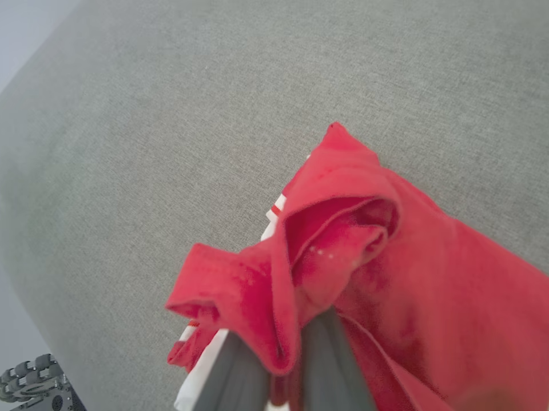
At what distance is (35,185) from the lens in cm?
30.7

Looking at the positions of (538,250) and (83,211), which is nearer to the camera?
(538,250)

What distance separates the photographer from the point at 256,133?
224mm

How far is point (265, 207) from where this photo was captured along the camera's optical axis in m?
0.20

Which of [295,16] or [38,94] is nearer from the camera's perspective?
[295,16]

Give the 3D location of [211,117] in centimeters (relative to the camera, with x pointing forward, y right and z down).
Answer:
(24.6, -5.5, -7.6)

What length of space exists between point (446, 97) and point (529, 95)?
0.05m

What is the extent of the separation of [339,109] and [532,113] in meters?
0.12

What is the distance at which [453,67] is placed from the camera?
197mm

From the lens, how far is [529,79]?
177mm

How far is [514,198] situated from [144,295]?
25.2 cm

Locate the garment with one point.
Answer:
[432,285]

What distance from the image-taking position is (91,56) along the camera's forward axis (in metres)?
0.37

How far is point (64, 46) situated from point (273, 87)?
0.38 m

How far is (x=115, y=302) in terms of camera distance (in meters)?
0.23

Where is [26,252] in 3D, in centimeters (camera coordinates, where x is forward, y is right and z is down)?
(28.7, -25.5, 4.8)

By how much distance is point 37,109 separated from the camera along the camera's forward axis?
0.36 m

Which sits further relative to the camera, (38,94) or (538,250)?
(38,94)
